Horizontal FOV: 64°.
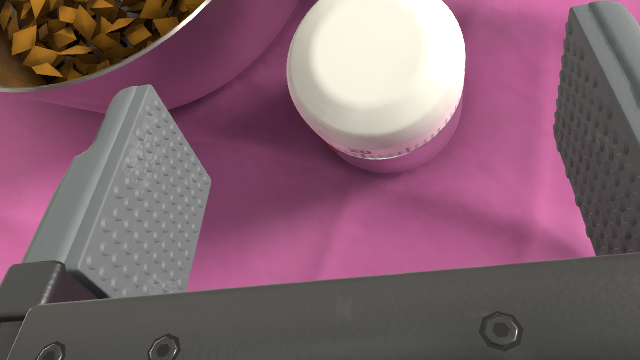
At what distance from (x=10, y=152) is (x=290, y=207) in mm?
158

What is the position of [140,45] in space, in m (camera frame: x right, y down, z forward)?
(-0.087, -0.065, 0.251)

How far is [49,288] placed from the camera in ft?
0.294

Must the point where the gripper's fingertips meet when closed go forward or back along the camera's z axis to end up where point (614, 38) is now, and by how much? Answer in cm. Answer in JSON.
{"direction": "back", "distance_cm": 3.4}

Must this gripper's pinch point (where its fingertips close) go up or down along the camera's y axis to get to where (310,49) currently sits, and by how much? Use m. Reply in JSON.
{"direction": "up", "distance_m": 0.026}

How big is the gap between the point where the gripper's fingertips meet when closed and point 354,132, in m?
0.040

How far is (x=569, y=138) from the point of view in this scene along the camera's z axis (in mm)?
118

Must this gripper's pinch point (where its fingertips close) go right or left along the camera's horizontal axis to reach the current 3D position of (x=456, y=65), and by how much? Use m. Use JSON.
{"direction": "right", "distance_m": 0.034}

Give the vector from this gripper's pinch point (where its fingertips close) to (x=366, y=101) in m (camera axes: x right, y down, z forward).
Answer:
(0.005, -0.007, 0.036)

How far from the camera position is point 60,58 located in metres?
0.263

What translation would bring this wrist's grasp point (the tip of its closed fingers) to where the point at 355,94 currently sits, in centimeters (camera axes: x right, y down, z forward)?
(0.2, -1.0, 3.8)

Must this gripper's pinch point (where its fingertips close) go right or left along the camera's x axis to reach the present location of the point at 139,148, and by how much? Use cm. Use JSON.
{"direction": "left", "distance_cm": 5.0}

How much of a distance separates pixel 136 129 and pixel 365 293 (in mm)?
74

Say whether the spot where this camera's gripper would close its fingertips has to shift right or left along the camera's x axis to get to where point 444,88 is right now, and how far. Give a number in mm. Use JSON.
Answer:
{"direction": "right", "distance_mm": 30}

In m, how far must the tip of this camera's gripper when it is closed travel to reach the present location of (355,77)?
0.042

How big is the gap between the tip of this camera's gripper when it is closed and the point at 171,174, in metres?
0.050

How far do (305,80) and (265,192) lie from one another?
75 mm

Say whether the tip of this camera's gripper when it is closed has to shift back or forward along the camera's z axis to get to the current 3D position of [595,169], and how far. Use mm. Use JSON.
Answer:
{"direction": "back", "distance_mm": 28}

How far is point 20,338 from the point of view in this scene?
76mm

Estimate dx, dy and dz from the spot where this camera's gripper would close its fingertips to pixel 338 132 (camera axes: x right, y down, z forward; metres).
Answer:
(-0.003, 0.002, 0.042)
